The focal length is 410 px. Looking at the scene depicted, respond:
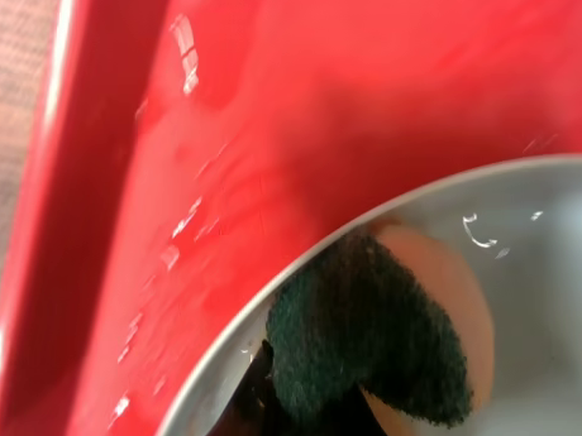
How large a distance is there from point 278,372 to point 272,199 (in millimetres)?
39

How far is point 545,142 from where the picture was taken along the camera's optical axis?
0.330 feet

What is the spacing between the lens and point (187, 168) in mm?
92

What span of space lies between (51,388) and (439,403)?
90 millimetres

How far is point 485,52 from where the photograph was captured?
0.311 ft

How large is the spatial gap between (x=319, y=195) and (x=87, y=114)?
0.052 meters

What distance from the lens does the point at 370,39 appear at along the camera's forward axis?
0.091 metres

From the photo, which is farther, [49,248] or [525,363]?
[525,363]

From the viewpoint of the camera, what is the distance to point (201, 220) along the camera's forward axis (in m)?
0.095

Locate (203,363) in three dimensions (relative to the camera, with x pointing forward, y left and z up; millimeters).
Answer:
(99, 21, -35)

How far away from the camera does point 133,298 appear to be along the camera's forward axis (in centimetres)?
9.6

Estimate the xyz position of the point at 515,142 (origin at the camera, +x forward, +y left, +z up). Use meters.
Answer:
(0.100, -0.055, 0.019)

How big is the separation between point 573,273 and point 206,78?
4.00 inches

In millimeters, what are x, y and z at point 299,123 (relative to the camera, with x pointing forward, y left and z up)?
(93, -2, 21)

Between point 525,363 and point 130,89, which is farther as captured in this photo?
point 525,363

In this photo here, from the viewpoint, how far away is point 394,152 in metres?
0.096

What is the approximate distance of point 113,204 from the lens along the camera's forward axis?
0.091 meters

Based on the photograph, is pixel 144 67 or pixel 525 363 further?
pixel 525 363

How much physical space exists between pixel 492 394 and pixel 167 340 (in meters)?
0.086

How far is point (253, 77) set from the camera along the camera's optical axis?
9.0 centimetres

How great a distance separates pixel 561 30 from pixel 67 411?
0.149m
